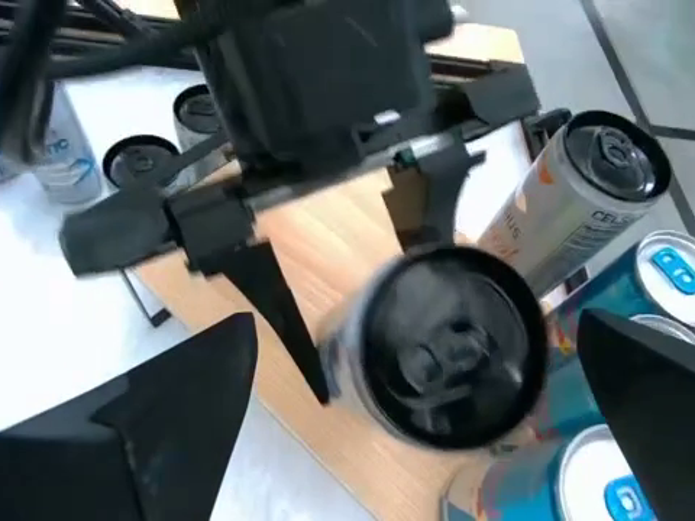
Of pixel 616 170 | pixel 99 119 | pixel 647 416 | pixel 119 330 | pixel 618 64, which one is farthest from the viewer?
pixel 618 64

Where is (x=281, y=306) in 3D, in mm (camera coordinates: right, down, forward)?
(-24, 17, 177)

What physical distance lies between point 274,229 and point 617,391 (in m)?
0.28

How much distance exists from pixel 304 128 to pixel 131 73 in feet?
1.91

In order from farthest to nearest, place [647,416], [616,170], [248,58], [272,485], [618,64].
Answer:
[618,64] > [272,485] > [616,170] > [248,58] > [647,416]

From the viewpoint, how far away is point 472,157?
0.19 meters

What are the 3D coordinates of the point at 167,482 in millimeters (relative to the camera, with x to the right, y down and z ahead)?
(-27, 34, 72)

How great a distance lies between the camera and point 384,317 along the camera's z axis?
5.05 inches

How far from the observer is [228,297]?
1.044 feet

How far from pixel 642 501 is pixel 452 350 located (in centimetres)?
9.9

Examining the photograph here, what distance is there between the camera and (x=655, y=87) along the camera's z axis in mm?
2154

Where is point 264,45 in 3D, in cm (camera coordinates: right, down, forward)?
(-2.0, -5.1, 11.2)

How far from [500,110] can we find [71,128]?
400 millimetres

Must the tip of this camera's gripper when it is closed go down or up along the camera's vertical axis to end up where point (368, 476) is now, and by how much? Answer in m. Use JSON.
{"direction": "down", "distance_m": 0.109}

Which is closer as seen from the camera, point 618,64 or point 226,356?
point 226,356

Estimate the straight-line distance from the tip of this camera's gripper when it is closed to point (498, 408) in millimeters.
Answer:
39

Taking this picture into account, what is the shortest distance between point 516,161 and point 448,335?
0.55 m

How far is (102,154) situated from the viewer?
0.53m

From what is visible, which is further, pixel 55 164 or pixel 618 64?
pixel 618 64

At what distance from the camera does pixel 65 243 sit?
146 millimetres

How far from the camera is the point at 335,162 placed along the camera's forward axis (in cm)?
17.0

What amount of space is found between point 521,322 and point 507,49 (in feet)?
2.39

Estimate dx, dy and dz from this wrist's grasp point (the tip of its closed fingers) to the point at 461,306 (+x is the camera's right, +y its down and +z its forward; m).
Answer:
(0.016, -0.005, 0.024)

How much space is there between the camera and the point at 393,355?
12.7 cm

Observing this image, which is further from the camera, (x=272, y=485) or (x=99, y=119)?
(x=99, y=119)

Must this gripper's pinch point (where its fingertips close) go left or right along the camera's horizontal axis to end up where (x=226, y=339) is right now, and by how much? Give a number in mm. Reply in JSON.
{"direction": "left", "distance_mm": 39}

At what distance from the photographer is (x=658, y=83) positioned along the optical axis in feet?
7.12
